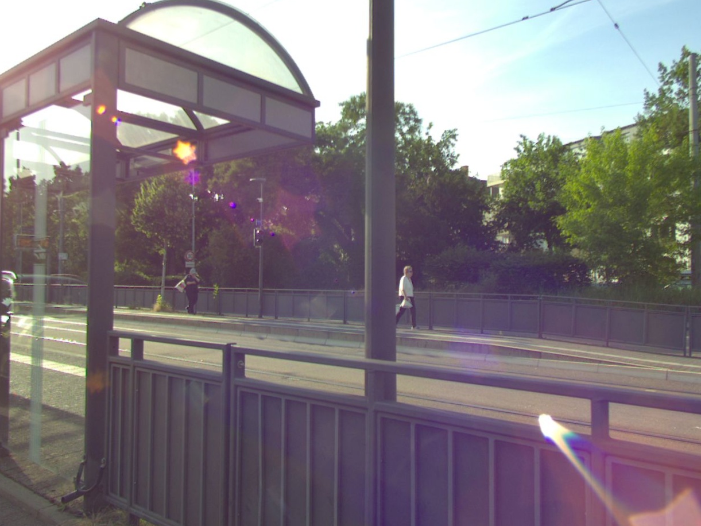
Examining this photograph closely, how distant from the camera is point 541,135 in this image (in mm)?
33271

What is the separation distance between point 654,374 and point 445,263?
18098 mm

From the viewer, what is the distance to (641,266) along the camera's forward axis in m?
22.0

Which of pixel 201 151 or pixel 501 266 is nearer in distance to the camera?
pixel 201 151

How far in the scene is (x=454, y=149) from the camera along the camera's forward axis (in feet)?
139

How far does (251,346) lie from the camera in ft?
43.8

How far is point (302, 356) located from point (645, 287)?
15.7 metres

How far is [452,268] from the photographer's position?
2729cm

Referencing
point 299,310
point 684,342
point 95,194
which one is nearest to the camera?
point 95,194

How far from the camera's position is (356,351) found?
1267 centimetres

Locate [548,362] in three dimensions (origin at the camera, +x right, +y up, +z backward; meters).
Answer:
(3.50, -1.71, -10.47)

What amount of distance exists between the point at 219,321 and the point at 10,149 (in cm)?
1334

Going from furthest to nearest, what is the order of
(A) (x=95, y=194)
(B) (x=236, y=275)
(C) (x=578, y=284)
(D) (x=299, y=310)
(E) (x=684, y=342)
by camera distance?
(B) (x=236, y=275), (C) (x=578, y=284), (D) (x=299, y=310), (E) (x=684, y=342), (A) (x=95, y=194)

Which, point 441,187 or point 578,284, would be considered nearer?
point 578,284

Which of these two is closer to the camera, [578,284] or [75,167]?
[75,167]

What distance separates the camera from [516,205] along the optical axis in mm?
31650

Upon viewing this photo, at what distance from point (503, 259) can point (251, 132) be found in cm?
2462

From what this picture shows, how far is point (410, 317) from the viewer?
14852 millimetres

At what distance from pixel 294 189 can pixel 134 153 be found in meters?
23.3

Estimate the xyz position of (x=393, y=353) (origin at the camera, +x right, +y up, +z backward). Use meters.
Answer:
(0.89, -1.85, -12.21)

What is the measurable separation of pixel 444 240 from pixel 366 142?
31.5m

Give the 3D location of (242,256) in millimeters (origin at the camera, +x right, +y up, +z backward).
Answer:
(-5946, 307, -31073)

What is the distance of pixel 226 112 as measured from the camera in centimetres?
368
